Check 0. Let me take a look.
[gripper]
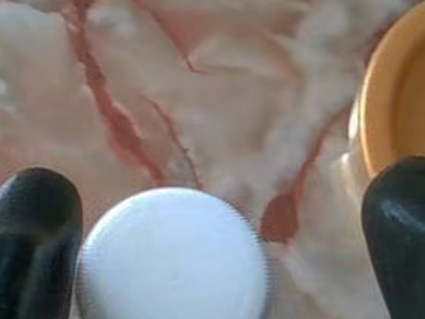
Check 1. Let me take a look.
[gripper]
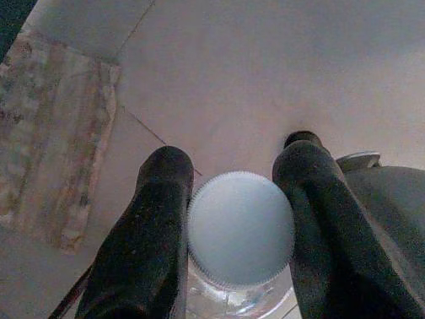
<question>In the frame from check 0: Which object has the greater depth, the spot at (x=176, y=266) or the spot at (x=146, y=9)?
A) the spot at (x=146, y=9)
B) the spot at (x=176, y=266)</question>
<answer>A)</answer>
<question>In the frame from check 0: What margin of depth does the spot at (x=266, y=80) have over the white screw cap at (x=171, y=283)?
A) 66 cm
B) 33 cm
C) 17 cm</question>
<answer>C)</answer>
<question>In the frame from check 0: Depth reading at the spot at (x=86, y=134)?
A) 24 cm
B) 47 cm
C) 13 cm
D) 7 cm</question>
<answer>A)</answer>
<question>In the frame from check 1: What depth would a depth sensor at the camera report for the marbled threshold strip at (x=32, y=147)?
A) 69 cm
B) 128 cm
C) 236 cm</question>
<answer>A)</answer>
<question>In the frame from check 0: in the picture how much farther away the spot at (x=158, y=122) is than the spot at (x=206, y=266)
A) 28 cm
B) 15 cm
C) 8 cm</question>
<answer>B)</answer>
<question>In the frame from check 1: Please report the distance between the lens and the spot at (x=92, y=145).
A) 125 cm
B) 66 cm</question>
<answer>B)</answer>
